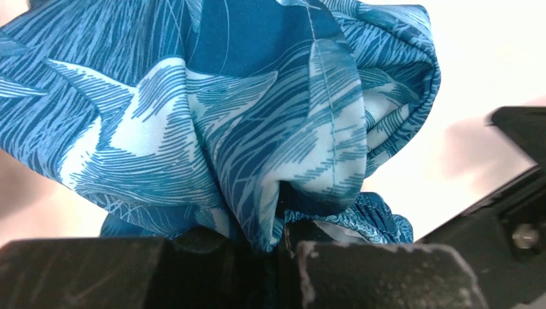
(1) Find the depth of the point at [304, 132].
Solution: roughly 8 cm
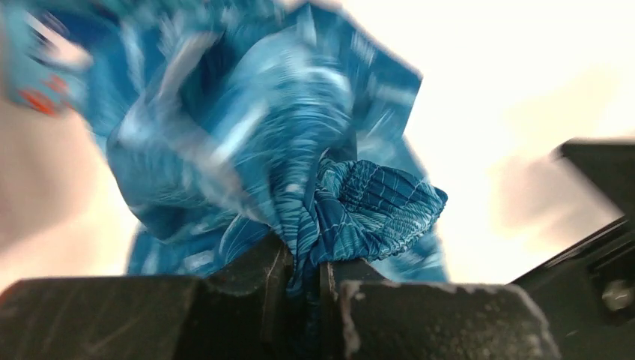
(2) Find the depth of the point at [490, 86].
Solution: roughly 32 cm
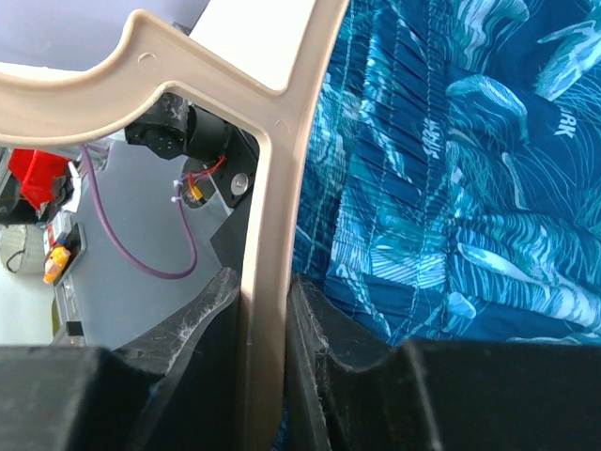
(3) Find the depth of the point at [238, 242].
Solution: roughly 50 cm
